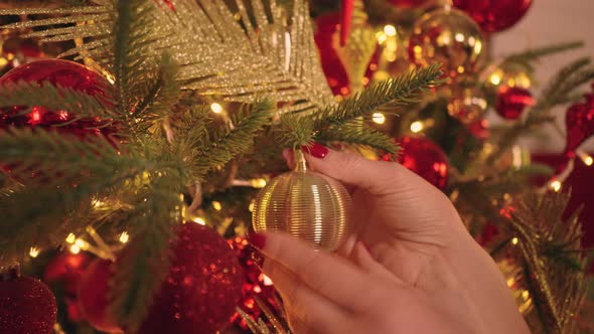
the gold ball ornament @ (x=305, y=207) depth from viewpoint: 0.438 metres
